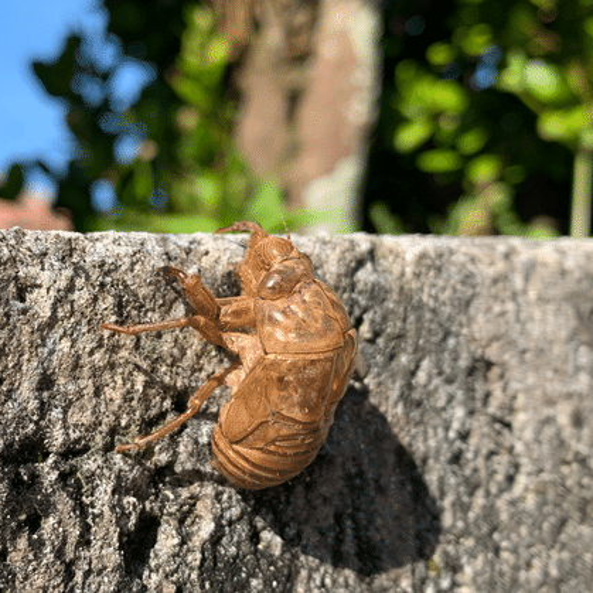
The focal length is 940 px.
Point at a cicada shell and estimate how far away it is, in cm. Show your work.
Position in the image: (266, 361)
Edge pixels: (263, 486), (269, 237)
Size in the image = √((269 - 263)² + (486 - 237)²) = 249 px
Actual size ≈ 3.0 cm
Depth = focal length × actual size / size in the image = 940 × 3.0 / 249 = 11.3 cm
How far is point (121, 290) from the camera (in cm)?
11.6
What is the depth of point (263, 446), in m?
0.111
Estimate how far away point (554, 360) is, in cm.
15.4
